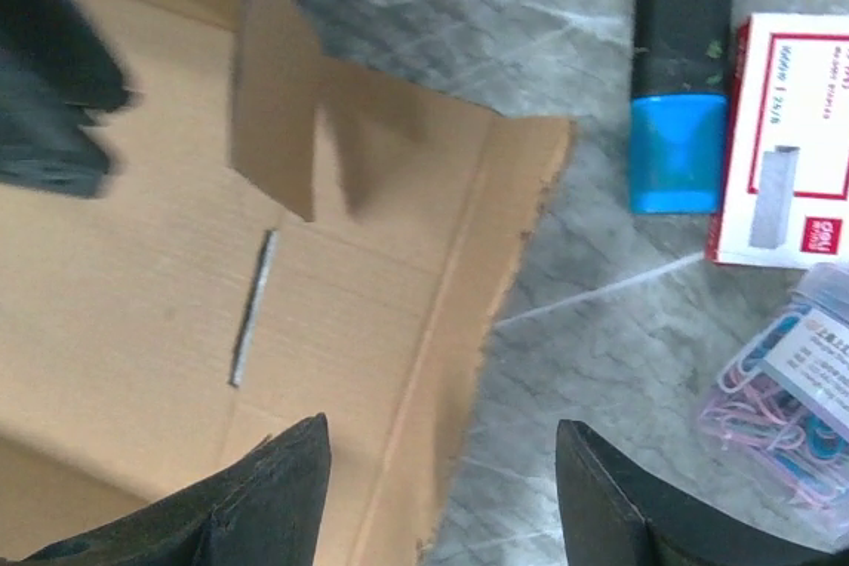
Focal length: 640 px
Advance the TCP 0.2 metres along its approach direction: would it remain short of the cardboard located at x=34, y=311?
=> Nope
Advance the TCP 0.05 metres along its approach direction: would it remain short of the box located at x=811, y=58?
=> Yep
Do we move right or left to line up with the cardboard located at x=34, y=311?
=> Left
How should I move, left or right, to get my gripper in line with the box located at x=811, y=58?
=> Right
